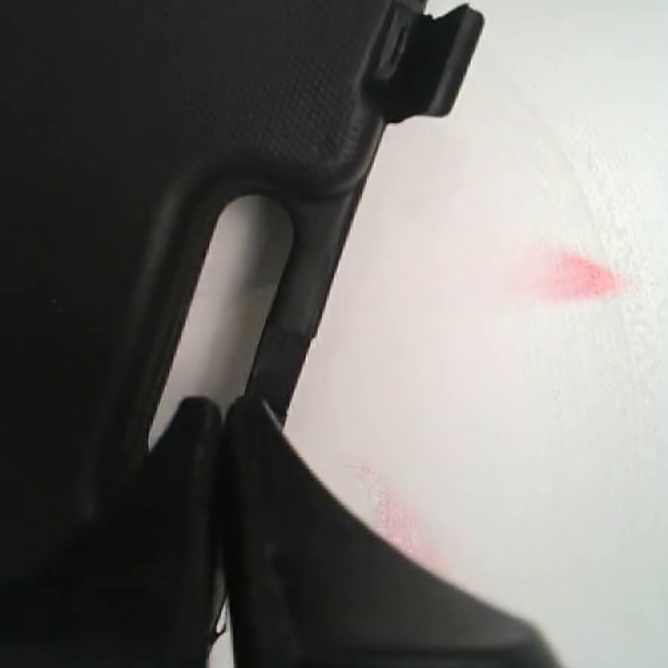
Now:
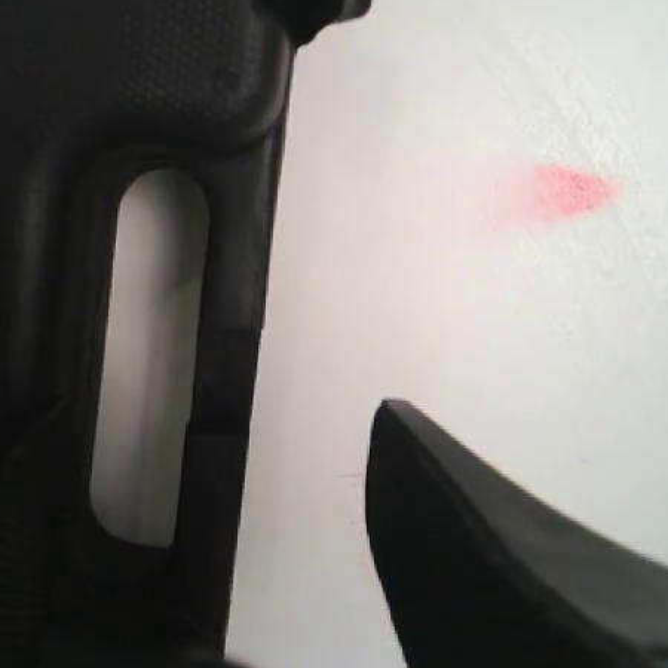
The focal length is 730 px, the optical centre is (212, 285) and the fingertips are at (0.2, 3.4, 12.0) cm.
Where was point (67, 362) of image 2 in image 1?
[162, 332]
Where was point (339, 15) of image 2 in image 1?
[425, 112]
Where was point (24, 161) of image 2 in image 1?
[166, 177]
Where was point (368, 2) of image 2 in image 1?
[450, 108]
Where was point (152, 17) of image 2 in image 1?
[285, 90]
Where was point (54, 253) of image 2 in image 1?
[172, 248]
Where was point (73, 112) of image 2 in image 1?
[210, 148]
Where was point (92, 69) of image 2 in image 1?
[232, 120]
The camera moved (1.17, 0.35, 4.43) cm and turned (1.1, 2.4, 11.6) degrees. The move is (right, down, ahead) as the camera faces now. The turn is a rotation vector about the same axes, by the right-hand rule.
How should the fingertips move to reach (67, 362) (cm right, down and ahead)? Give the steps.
In image 1: (162, 332)
Lens distortion: small
Corrected for the turn = (162, 332) rotated by (-1.1, -2.4, -11.6) degrees = (143, 358)
Shift in x = 143 - 67 = 76 px
Pixels from centre = 143 - 212 = -69 px
Depth = (focal length · move right - pixels from centre · move ahead) / shift = (730 · 1.17 - (-69) · 4.43) / 76 = (854.1 - (-305.67)) / 76 = 1159.77 / 76 = 15.3 cm
Right of the camera = (x - centre x) · depth / focal length = (67 - 212) · 15.3 / 730 = -3.0 cm
Down from the camera = (y - centre y) · depth / focal length = (362 - 285) · 15.3 / 730 = 1.6 cm
Offset = (right, down, depth) - fingertips = (-3.0, 1.6, 15.3) - (0.2, 3.4, 12.0) = (-3.2, -1.8, 3.3) cm
Is that point where the fingertips would close? no
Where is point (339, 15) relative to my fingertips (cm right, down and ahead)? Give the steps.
In image 1: (425, 112)
Lens distortion: small
Corrected for the turn = (425, 112) rotated by (-1.1, -2.4, -11.6) degrees = (355, 93)
Shift in y = 93 - 15 = 78 px
Pixels from centre = 93 - 285 = -192 px
Depth = (focal length · move down - pixels from centre · move ahead) / shift = (730 · 0.35 - (-192) · 4.43) / 78 = (255.5 - (-850.56)) / 78 = 1106.06 / 78 = 14.2 cm
Right of the camera = (x - centre x) · depth / focal length = (339 - 212) · 14.2 / 730 = 2.5 cm
Down from the camera = (y - centre y) · depth / focal length = (15 - 285) · 14.2 / 730 = -5.3 cm
Offset = (right, down, depth) - fingertips = (2.5, -5.3, 14.2) - (0.2, 3.4, 12.0) = (2.3, -8.7, 2.2) cm
Is that point where the fingertips would close? no
